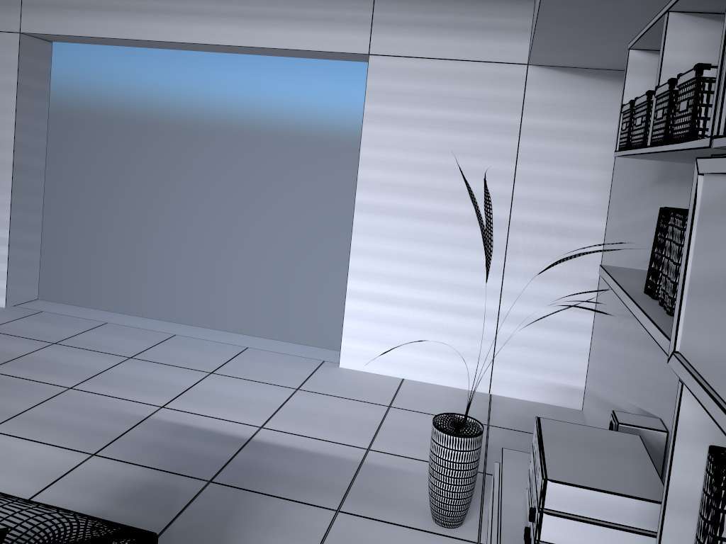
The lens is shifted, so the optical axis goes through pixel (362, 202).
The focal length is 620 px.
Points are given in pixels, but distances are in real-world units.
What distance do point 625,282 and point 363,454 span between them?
5.98ft

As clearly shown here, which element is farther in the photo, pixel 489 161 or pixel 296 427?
pixel 489 161

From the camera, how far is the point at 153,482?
2782 mm

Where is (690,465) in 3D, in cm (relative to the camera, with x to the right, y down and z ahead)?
(63, 51, 121)

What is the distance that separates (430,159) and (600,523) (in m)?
2.85

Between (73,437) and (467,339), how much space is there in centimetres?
245

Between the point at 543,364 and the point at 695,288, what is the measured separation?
3222 mm

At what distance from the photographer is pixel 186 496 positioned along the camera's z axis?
270 cm

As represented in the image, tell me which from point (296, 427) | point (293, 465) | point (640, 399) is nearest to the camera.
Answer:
point (640, 399)

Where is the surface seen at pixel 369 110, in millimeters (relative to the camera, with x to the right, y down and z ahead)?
(47, -636, 4328)

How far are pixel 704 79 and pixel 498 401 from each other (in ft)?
10.6

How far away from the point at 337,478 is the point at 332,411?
0.76 meters

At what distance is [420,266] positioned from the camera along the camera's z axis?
431 centimetres

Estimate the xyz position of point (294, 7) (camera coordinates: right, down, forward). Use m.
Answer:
(-0.48, -1.38, 4.41)

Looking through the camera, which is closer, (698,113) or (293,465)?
(698,113)

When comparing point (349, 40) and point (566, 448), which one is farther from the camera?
point (349, 40)

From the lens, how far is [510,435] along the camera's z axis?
363 cm

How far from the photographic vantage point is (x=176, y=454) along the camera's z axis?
3.04 meters

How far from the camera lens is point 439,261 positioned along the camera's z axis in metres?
4.28

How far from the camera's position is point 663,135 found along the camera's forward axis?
1.57 meters

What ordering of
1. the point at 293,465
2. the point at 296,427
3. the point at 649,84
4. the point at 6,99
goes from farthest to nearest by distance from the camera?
the point at 6,99 → the point at 296,427 → the point at 293,465 → the point at 649,84

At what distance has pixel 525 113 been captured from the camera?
4.09m

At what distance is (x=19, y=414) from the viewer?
10.8 feet
